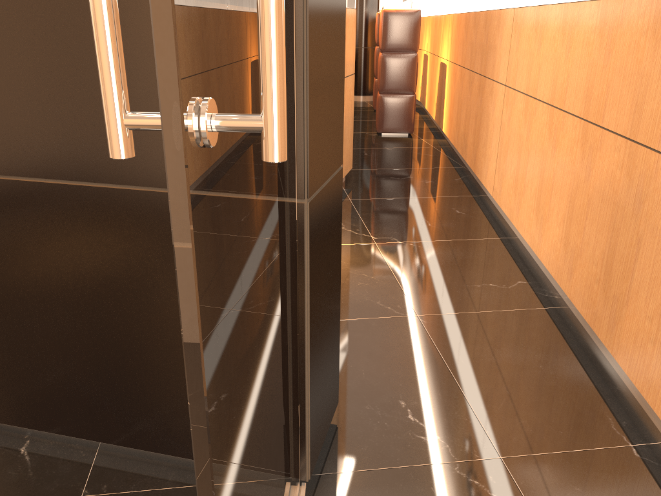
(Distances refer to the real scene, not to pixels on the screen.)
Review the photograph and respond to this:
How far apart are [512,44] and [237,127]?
3.90 m

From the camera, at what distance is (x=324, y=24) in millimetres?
1391

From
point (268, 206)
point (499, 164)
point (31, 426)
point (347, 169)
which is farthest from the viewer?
point (347, 169)

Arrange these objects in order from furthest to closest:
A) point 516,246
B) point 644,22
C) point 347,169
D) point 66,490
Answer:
point 347,169 → point 516,246 → point 644,22 → point 66,490

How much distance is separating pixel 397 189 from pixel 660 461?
3338 millimetres

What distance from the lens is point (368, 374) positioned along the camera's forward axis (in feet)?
7.71

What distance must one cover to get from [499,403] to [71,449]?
1536 millimetres

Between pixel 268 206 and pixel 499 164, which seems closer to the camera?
pixel 268 206

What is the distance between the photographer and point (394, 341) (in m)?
2.59

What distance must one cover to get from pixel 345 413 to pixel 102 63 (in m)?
1.79

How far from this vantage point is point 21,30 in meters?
1.42

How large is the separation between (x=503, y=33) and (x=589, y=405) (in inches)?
118

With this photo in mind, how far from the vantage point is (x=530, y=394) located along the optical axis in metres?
2.24

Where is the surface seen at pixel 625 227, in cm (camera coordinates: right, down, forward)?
(115, -8, 222)

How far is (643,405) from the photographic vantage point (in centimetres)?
215

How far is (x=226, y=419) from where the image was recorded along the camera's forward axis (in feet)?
2.21

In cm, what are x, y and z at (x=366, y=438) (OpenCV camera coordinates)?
(12, 66, 199)

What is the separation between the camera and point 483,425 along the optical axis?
81.1 inches

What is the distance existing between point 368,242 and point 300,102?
248cm

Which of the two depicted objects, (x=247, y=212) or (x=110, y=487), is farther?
(x=110, y=487)

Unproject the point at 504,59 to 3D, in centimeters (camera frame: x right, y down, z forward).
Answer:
(126, -137, 416)

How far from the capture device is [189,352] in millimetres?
559

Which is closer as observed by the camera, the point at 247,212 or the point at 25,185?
the point at 247,212
